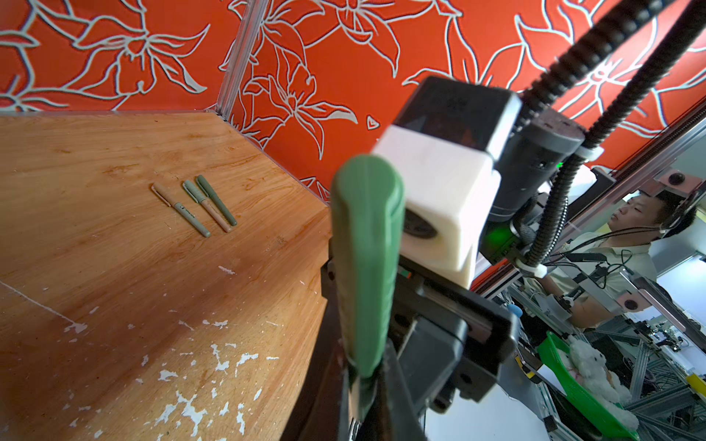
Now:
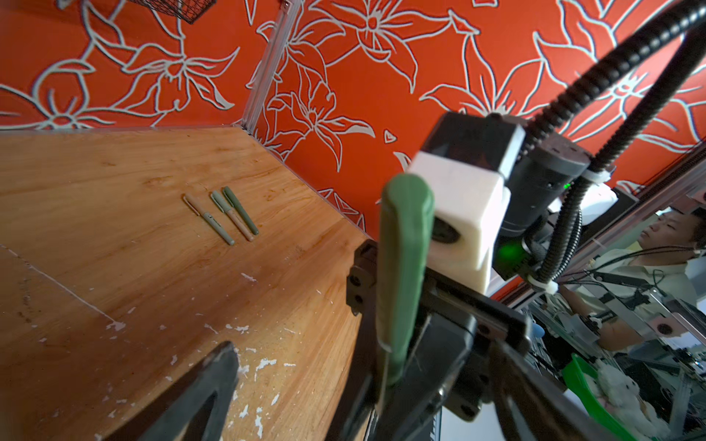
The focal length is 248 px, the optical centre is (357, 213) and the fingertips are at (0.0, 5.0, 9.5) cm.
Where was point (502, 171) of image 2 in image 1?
[490, 151]
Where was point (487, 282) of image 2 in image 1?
[470, 278]
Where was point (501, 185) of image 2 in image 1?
[489, 167]
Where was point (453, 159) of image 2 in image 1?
[431, 135]
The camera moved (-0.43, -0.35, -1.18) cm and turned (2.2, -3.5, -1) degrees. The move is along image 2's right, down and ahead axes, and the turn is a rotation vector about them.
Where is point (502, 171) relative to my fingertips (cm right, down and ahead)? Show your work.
Same point in image 1: (490, 151)
Lens distortion: small, but non-square pixels can throw off triangulation
Depth by eye ≈ 9.2 cm
Right of the camera ≈ 5.4 cm
Down from the camera ≈ -1.4 cm
Offset = (right, down, depth) − fingertips = (5.4, -1.4, 9.2) − (0.0, 5.0, 9.5) = (5.4, -6.4, -0.3) cm
Between the fingers? no
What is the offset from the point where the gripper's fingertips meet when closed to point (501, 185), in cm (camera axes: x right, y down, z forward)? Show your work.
Same point in image 1: (489, 167)
Lens distortion: small, but non-square pixels can throw off triangulation
Depth by eye ≈ 9.1 cm
Right of the camera = (x − centre x) × depth ÷ focal length = (501 − 357) × 9.1 ÷ 248 = 5.3 cm
Down from the camera = (y − centre y) × depth ÷ focal length = (185 − 213) × 9.1 ÷ 248 = -1.0 cm
Offset = (right, down, depth) − fingertips = (5.3, -1.0, 9.1) − (0.0, 5.0, 9.5) = (5.3, -6.0, -0.4) cm
Between the fingers? no
